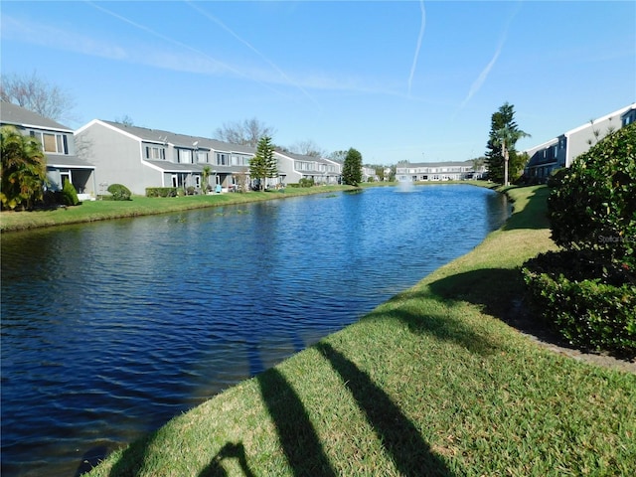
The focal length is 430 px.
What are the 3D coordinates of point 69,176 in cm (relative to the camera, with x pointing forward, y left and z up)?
(4075, 2343, 585)

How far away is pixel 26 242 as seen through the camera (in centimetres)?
2341

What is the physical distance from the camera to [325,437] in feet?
15.1

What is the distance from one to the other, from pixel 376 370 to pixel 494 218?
29216 mm

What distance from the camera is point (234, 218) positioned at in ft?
120

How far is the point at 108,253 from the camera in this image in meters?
20.5

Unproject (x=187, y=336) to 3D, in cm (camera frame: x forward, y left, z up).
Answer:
(1018, 307, -230)

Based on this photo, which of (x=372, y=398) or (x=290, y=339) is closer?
(x=372, y=398)

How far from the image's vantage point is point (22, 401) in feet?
24.4

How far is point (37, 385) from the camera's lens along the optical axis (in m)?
8.04

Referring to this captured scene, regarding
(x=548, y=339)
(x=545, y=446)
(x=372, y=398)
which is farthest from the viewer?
(x=548, y=339)

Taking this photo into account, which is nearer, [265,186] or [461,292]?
[461,292]

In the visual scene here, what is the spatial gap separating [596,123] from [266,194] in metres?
43.7

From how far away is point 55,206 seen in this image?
34406 millimetres

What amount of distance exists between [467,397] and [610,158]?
411 centimetres

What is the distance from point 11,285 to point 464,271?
49.1 ft

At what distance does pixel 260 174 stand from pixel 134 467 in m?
67.1

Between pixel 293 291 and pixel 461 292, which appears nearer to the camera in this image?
pixel 461 292

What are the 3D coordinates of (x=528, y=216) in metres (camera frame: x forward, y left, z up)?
(25.23, -12.25, 1.30)

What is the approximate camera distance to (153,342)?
991cm

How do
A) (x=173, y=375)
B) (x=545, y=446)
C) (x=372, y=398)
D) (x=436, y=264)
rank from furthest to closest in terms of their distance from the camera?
(x=436, y=264)
(x=173, y=375)
(x=372, y=398)
(x=545, y=446)

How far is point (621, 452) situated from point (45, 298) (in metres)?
14.8

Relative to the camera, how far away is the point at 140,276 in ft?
53.1
